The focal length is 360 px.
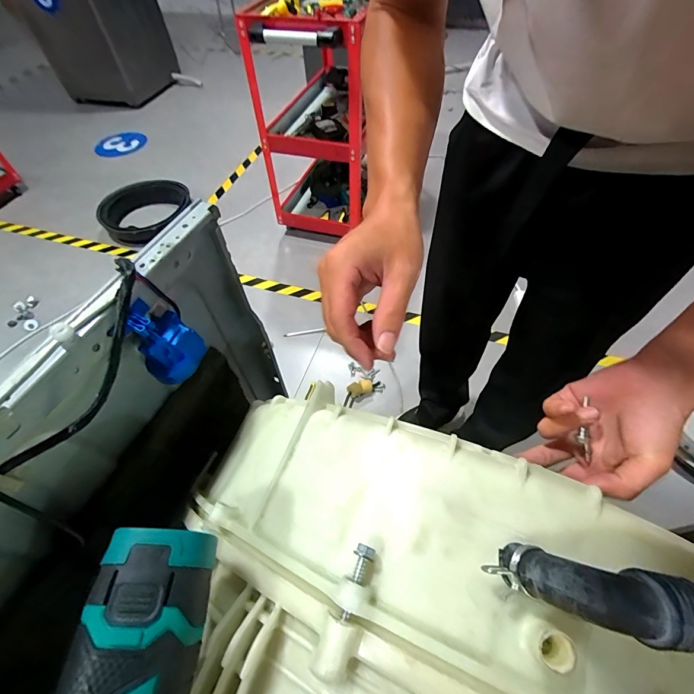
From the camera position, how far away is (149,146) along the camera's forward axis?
2.02 meters

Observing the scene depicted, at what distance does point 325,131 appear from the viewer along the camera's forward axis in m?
1.27

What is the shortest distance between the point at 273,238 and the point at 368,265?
1378 mm

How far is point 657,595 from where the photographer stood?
13.7 cm

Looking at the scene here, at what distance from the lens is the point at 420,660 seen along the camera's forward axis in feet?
0.54

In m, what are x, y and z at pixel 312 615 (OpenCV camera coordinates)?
(-0.018, 0.140, 0.185)

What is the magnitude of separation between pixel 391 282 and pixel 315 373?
0.88m

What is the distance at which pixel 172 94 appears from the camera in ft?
7.25

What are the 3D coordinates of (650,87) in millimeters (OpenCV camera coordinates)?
(185, -159, 218)

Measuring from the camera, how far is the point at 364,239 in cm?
24.2

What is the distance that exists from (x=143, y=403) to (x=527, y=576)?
0.32m

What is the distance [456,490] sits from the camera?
20.3cm

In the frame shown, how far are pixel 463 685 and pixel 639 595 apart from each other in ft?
0.28

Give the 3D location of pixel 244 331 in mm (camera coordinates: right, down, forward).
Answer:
(-128, -20, 447)

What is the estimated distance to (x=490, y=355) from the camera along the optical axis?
2.542ft

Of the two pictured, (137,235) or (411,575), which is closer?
(411,575)

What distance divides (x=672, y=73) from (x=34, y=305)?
171.9cm

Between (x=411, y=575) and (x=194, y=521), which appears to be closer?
(x=411, y=575)

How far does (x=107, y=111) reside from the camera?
81.38 inches

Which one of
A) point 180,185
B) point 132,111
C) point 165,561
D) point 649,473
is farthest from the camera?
point 132,111

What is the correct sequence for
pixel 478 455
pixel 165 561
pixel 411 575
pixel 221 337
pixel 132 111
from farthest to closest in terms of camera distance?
pixel 132 111 > pixel 221 337 > pixel 478 455 > pixel 411 575 > pixel 165 561

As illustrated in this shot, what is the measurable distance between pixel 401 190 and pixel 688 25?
0.16m
